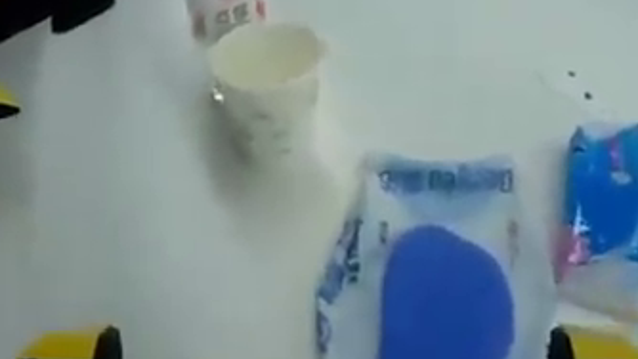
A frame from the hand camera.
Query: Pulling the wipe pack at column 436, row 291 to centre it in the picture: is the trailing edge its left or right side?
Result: right
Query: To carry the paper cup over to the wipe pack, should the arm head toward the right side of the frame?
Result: yes
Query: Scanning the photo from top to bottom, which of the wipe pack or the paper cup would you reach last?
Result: the wipe pack
